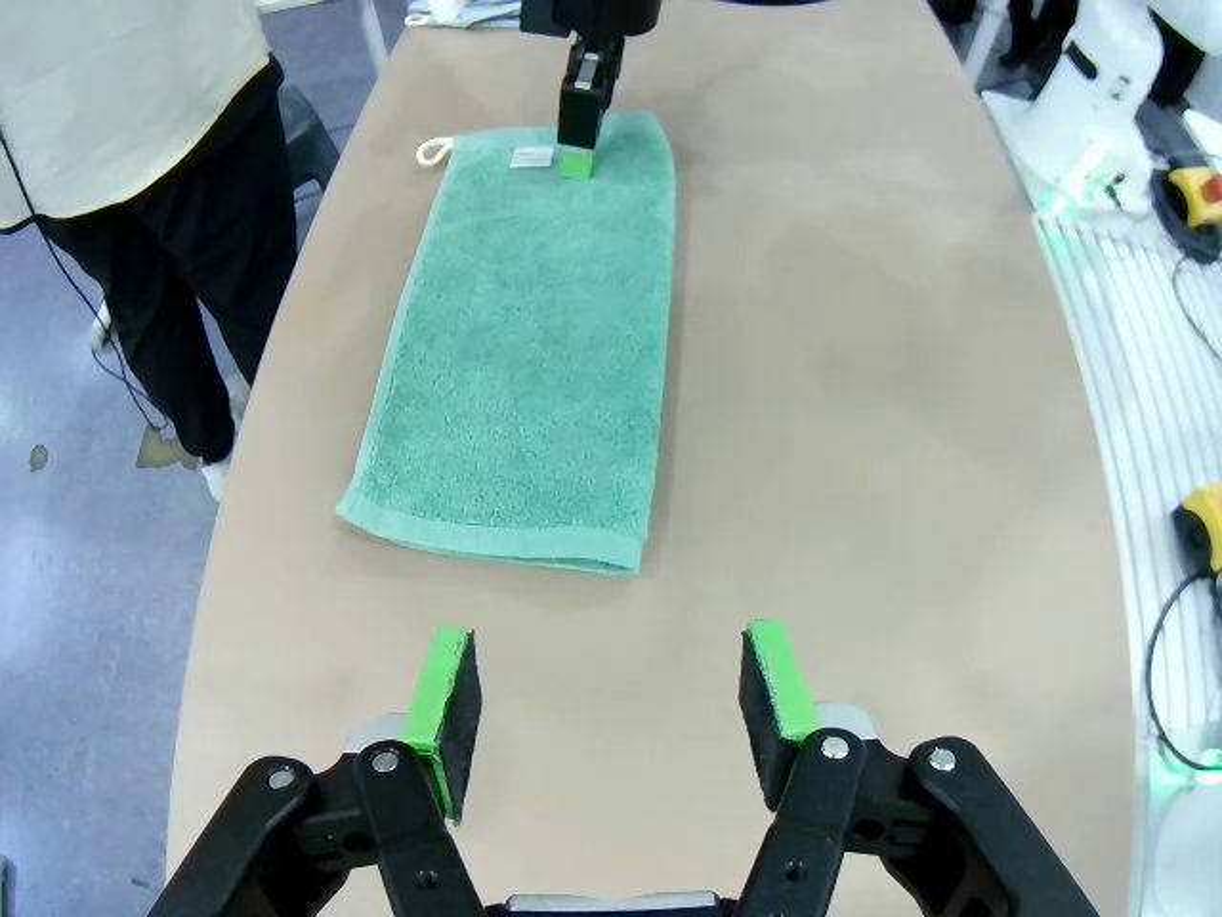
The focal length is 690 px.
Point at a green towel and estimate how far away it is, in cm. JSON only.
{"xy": [516, 428], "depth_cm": 40.6}
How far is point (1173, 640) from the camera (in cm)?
47.7
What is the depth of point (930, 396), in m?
0.421
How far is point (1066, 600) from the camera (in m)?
0.364
